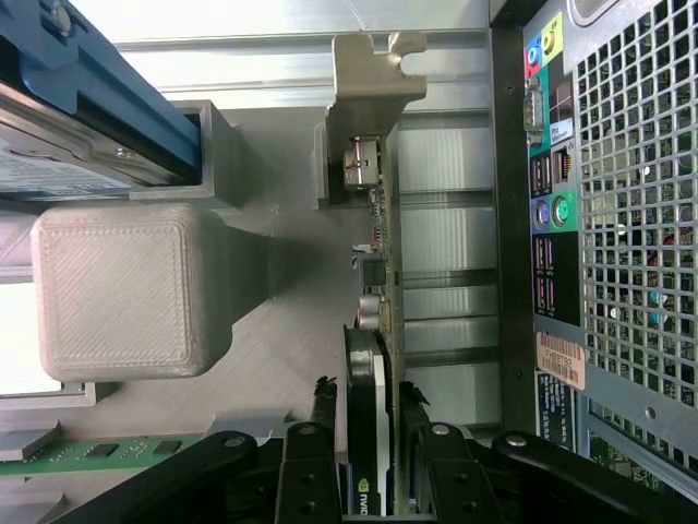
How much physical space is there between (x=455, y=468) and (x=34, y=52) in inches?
4.30

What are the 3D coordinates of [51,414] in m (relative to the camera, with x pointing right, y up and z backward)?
(-0.142, -0.071, -0.204)

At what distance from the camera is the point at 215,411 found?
209mm

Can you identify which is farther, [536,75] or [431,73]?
[431,73]

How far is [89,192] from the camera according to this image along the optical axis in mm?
176

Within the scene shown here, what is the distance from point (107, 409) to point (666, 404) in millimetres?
227

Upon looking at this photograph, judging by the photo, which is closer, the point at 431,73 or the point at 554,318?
the point at 554,318

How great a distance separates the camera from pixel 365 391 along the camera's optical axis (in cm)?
13.5

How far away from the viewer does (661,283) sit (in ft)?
0.403

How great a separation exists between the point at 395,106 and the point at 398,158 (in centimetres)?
12.3

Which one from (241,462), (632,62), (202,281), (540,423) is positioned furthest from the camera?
(540,423)

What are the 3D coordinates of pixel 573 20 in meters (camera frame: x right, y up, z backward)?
(0.084, 0.092, -0.158)

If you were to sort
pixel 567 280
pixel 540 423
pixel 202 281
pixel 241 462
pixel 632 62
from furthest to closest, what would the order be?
pixel 540 423, pixel 567 280, pixel 632 62, pixel 241 462, pixel 202 281

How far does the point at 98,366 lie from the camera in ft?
0.220

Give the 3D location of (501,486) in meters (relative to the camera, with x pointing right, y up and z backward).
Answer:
(0.034, -0.048, -0.094)

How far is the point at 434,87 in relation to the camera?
0.213 m

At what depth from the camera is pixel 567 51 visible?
16.2cm

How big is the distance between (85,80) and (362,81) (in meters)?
0.059

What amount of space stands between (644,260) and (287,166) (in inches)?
5.88

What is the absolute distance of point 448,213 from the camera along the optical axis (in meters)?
0.215

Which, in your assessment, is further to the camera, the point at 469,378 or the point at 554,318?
the point at 469,378

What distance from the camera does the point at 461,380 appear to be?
21.8 centimetres

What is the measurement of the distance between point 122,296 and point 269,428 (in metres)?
0.148
